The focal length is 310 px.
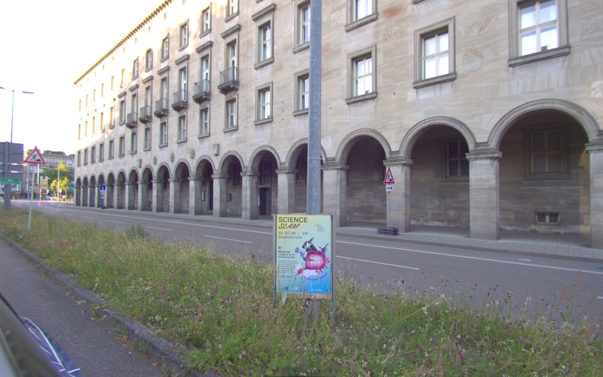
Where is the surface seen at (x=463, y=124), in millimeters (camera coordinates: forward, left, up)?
(12793, -6814, 2490)

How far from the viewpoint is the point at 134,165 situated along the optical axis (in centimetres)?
3513

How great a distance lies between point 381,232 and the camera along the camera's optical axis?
13999 millimetres

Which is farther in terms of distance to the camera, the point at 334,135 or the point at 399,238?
the point at 334,135

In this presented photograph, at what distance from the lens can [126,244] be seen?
8221 mm

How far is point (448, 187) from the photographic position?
16.4 meters

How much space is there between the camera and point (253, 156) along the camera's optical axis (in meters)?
21.5

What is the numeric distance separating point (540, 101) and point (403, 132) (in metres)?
5.03

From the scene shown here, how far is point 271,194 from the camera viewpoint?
82.7ft

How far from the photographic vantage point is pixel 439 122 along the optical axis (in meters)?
13.4

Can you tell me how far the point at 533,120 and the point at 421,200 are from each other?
613cm

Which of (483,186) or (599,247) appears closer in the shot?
(599,247)

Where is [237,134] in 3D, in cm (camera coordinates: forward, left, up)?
(2271, 427, 375)

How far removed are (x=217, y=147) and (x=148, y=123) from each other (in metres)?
13.4

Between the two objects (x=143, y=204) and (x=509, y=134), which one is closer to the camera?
(x=509, y=134)

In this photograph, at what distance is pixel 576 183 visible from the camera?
42.8ft

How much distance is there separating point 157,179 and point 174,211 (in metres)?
4.75

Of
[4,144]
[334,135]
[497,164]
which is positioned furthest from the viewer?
[4,144]

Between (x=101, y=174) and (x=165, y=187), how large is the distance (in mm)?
11909

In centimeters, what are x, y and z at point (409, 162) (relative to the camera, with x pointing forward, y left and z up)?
(1456, -524, 111)

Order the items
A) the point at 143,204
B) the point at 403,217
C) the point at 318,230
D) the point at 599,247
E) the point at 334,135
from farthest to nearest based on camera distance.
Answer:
the point at 143,204, the point at 334,135, the point at 318,230, the point at 403,217, the point at 599,247

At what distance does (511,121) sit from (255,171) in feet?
49.5

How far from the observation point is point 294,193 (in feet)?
64.6
